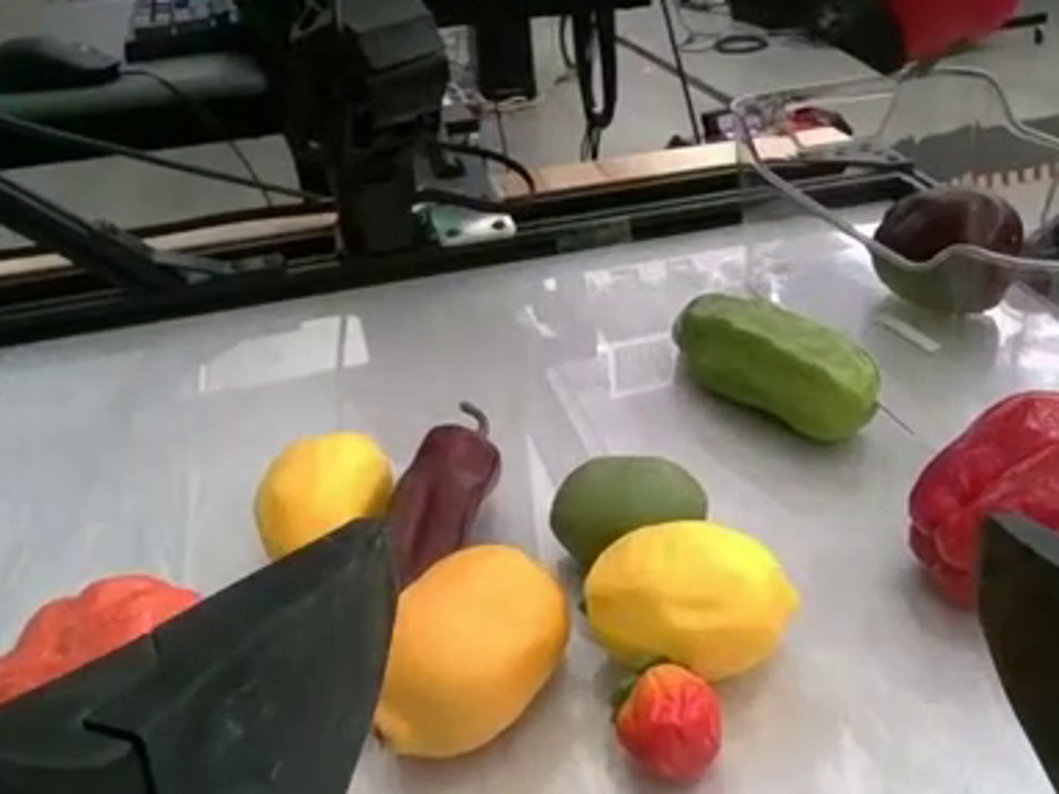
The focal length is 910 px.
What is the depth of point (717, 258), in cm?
60.4
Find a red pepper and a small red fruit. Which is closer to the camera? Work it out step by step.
Red pepper: at (1038, 466), depth ≈ 30.2 cm
Small red fruit: at (667, 704), depth ≈ 26.8 cm
Comparison: 26.8 < 30.2
Answer: small red fruit
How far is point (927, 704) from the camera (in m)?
0.30
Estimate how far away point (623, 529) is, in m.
0.33
